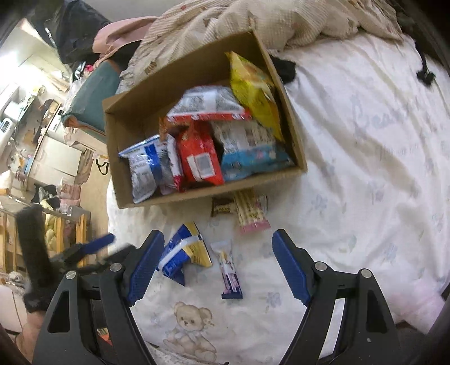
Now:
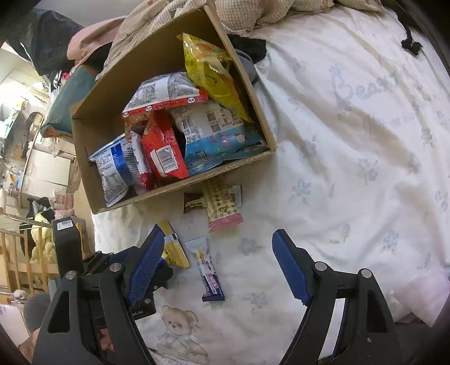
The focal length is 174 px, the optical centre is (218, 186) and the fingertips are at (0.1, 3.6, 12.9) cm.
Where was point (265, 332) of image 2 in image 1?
[276, 330]
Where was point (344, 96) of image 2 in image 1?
[361, 125]
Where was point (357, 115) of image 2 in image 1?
[370, 143]
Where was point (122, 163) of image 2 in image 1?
[156, 163]
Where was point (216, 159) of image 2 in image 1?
[248, 170]
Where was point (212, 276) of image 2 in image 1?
[233, 275]
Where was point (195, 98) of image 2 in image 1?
[240, 114]
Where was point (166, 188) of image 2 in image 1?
[199, 192]
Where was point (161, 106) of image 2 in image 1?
[207, 117]
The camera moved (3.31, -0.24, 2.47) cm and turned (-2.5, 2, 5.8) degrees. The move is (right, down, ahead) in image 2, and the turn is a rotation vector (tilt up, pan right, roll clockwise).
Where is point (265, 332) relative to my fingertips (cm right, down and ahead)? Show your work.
Match in image 1: (276, 330)
Lens distortion: significant, but it mostly cancels in the depth
Without the rotation = (276, 330) rotated by (2.5, -2, -5.8) degrees = (281, 310)
Shift in y = 310 - 332 = -22 px
Pixels from centre = 310 - 186 = 124 px
Depth = (focal length * move down - pixels from centre * move ahead) / shift = (174 * (-0.24) - 124 * 2.47) / (-22) = (-41.76 - 306.28) / (-22) = -348.04 / (-22) = 15.8 cm
Right of the camera: about 6.1 cm
Down from the camera: about 18.8 cm
Offset = (right, down, depth) - fingertips = (6.1, 18.8, 15.8) - (0.1, 3.6, 12.9) = (6.0, 15.2, 2.9) cm
Between the fingers? no
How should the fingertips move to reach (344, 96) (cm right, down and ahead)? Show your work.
Match in image 1: (361, 125)
Lens distortion: too large to triangulate
Depth by eye: about 16.0 cm
Right of the camera: about 16.7 cm
Down from the camera: about -11.9 cm
Offset = (right, down, depth) - fingertips = (16.7, -11.9, 16.0) - (0.1, 3.6, 12.9) = (16.6, -15.5, 3.1) cm
Between the fingers? no
